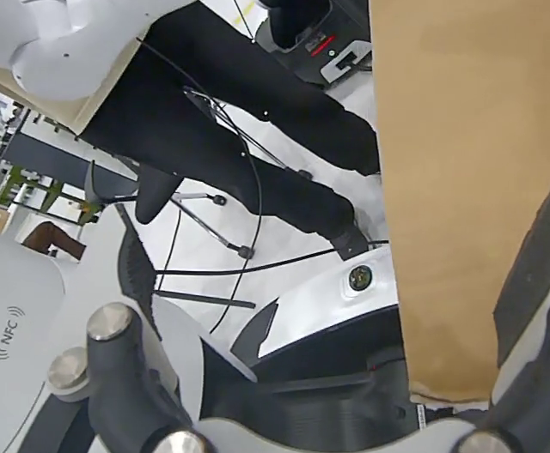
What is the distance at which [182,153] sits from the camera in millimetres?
817

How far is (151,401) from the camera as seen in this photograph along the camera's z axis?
76 millimetres

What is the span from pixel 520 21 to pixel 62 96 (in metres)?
0.516

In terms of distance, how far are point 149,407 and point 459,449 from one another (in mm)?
48

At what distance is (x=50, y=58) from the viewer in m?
0.483

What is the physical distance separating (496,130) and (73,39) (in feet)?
1.560

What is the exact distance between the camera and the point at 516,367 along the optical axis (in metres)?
0.069

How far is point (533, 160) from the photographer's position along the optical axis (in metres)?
0.153

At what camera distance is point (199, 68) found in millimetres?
783

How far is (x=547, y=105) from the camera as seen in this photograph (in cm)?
15.3

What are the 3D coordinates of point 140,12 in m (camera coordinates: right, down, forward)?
(-0.155, -0.236, 0.463)

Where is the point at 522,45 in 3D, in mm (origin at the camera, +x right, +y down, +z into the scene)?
(115, -84, 170)

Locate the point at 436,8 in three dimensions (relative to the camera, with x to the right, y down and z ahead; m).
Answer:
(0.092, -0.127, 0.218)

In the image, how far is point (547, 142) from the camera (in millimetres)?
150

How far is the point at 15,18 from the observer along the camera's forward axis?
455 mm

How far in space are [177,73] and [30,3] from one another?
0.322 metres
